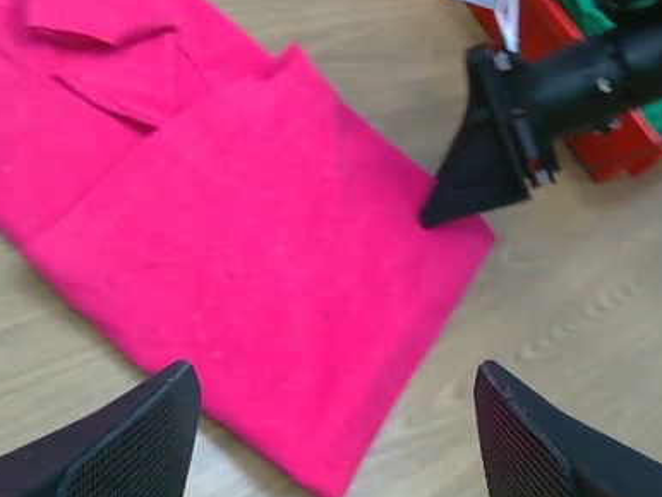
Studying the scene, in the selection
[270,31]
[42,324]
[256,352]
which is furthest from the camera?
[270,31]

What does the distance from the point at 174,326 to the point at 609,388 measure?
13.06 inches

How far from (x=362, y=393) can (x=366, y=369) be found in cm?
1.7

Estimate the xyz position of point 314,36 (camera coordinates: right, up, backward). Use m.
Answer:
(-0.013, 0.170, -0.555)

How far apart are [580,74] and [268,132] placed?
0.675 ft

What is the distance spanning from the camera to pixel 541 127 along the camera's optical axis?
1.390 ft

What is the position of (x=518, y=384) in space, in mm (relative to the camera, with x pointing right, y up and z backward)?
(35, -26, -123)

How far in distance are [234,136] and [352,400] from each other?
0.618 ft

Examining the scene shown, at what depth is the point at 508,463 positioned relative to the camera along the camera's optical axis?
114 mm

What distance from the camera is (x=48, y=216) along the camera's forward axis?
0.38 meters

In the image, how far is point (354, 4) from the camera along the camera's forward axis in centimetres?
59.8

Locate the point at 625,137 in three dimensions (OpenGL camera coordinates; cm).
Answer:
(25.3, 9.5, -57.1)

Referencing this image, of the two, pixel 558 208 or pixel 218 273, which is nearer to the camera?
pixel 218 273

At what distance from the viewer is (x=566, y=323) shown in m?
0.52

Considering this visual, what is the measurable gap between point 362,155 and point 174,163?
0.15 meters

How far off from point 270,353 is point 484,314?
173 millimetres

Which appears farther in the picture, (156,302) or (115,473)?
(156,302)

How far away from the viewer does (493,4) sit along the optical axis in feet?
1.38

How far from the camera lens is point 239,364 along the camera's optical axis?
381 millimetres

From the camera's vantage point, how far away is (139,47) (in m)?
0.46

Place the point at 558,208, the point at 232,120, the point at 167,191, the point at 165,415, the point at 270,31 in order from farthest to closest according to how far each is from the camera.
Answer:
the point at 558,208
the point at 270,31
the point at 232,120
the point at 167,191
the point at 165,415

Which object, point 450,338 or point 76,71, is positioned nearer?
point 76,71

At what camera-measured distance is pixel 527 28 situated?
0.62 m
